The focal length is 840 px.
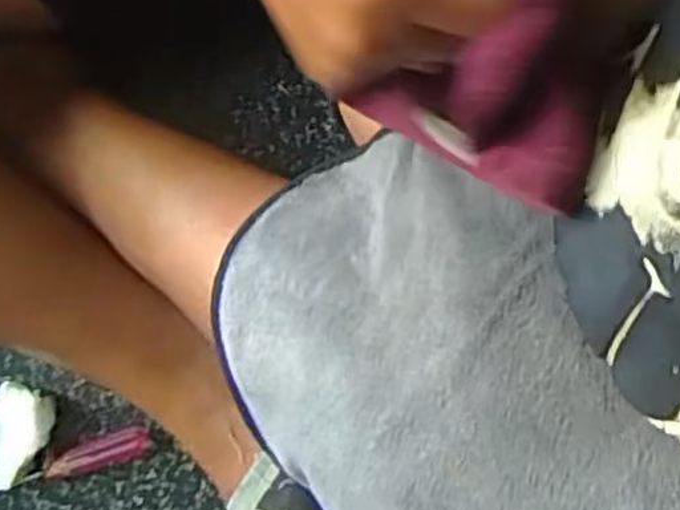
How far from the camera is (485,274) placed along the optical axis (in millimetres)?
287

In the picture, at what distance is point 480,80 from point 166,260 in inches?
9.23

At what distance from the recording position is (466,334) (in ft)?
0.933

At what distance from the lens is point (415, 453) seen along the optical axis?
29.1 cm

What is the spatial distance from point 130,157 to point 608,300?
27.2 cm

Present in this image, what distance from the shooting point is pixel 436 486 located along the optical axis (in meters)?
0.284

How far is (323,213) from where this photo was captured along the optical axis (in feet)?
1.254

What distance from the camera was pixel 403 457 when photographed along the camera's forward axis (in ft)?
0.965

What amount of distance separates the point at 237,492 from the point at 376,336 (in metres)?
0.186

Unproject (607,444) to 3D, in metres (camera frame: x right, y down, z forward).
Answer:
(0.079, 0.054, 0.251)

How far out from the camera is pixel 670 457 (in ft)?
0.801

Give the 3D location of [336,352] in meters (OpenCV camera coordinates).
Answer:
(0.000, 0.035, 0.327)

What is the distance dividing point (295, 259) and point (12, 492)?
0.881ft

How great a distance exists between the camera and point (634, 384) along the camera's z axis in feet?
0.796

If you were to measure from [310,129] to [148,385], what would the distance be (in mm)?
188

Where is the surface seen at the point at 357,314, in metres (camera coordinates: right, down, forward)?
(0.008, 0.021, 0.332)

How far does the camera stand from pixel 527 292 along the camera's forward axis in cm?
27.6

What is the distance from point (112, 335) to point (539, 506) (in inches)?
10.25

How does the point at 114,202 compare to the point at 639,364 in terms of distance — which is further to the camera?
the point at 114,202
